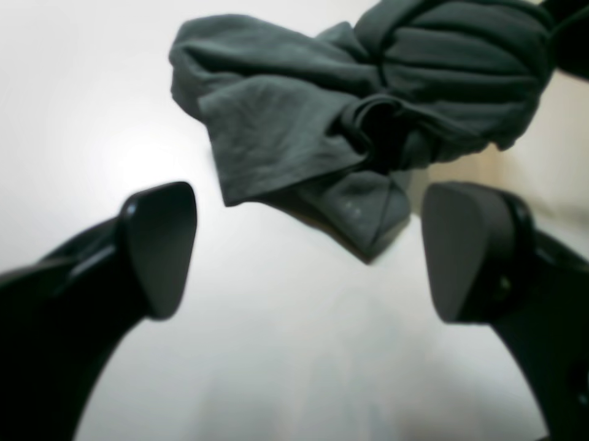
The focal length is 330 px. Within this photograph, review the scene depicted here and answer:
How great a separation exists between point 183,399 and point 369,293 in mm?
120

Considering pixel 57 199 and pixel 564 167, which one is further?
pixel 564 167

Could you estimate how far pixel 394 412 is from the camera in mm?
183

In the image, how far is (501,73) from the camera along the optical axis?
0.574 feet

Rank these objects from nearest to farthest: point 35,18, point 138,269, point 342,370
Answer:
point 138,269
point 342,370
point 35,18

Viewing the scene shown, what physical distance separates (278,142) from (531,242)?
163 mm

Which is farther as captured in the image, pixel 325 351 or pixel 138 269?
pixel 325 351

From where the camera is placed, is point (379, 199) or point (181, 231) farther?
point (379, 199)

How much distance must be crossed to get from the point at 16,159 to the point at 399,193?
23.8cm

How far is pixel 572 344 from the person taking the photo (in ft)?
0.179

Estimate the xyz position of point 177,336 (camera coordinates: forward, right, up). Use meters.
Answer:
(0.182, -0.063, -0.063)

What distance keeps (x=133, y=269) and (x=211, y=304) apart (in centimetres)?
12.7

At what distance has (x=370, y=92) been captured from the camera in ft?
0.695

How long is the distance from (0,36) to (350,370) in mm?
329

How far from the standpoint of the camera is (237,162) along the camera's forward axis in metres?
0.206

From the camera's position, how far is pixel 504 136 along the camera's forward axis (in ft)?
0.632

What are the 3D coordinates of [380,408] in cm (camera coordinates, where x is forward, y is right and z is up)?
(18.3, 4.8, -10.6)

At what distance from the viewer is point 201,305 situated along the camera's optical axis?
19.1cm

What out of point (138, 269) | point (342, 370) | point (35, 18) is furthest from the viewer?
point (35, 18)

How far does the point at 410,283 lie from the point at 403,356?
0.048m

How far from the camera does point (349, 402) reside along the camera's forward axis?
182 millimetres

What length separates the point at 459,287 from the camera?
0.236ft

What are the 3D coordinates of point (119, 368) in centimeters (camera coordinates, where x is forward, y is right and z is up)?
(17.1, -8.7, -7.5)
